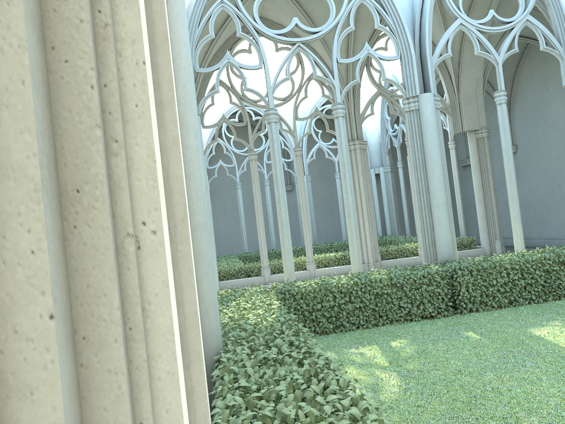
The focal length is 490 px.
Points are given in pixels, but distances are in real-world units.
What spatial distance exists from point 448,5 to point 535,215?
12.1m

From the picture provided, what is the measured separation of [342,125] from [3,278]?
907cm

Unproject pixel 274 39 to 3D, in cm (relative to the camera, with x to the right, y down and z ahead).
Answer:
(-15, -318, 903)

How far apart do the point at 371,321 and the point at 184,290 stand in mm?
7712

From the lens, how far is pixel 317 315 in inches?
310

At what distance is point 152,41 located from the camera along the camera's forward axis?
0.83 meters

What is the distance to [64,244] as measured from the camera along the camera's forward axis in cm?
39

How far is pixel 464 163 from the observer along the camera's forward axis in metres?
23.2

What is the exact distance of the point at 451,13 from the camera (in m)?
9.62

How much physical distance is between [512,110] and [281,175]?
564 inches

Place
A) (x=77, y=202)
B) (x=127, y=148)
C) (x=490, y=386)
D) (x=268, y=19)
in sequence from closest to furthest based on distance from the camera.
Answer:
(x=77, y=202) → (x=127, y=148) → (x=490, y=386) → (x=268, y=19)

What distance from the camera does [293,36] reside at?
13.9m

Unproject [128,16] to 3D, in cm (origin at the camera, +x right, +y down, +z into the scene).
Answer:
(-14, -18, 44)

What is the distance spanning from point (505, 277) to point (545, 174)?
38.0ft

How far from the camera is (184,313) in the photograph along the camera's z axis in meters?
0.83

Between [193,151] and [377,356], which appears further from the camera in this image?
[377,356]

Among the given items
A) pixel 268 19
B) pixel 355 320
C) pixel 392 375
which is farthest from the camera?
pixel 268 19

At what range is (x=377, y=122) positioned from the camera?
77.3 ft

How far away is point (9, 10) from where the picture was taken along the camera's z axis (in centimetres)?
36

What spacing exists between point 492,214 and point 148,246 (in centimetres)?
1516

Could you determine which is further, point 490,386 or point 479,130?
point 479,130

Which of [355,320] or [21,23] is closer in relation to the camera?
[21,23]

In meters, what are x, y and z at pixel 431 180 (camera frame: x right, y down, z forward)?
(2.79, -0.59, 9.15)
